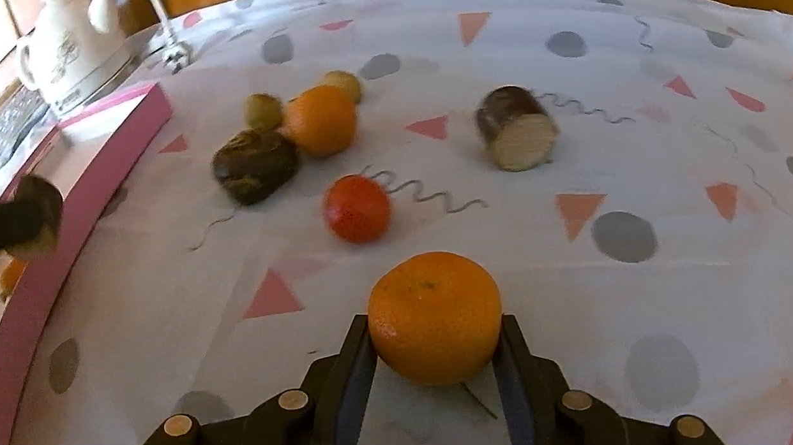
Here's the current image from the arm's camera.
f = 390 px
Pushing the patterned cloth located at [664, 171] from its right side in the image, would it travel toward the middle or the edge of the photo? the middle
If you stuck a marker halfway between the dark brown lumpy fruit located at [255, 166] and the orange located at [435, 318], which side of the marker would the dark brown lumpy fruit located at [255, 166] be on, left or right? left
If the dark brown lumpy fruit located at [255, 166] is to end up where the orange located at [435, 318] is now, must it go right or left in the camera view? right
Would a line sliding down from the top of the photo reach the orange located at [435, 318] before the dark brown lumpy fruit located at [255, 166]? no
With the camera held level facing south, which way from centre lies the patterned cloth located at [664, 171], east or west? west
